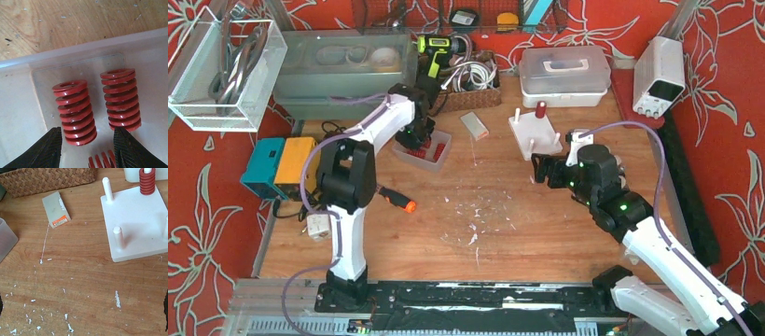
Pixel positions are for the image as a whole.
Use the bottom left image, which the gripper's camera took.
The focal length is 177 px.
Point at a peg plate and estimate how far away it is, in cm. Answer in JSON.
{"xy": [144, 227], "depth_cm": 32.7}
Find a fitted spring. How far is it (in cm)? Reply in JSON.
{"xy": [147, 181], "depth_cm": 33.7}
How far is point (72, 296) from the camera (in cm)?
31.0
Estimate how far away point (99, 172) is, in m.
0.472
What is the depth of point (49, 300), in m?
0.319
